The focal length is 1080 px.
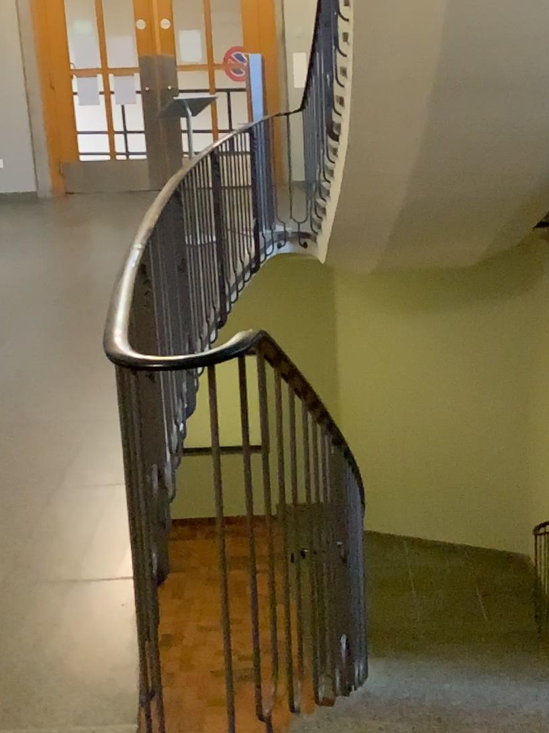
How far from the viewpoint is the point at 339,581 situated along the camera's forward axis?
322cm

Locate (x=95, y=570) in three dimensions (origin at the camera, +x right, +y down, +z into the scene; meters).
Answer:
(-0.50, 0.57, 3.09)

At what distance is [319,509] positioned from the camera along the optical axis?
3167mm

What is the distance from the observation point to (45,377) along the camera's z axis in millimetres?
4821

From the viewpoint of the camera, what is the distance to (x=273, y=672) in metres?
2.25

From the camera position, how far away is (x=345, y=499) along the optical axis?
3.34 metres

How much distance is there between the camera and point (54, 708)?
247cm

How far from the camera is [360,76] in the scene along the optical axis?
4748 millimetres

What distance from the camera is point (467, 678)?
3.38 meters

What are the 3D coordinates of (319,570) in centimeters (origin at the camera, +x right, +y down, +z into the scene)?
(13, 59, 318)

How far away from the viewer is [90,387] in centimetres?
465
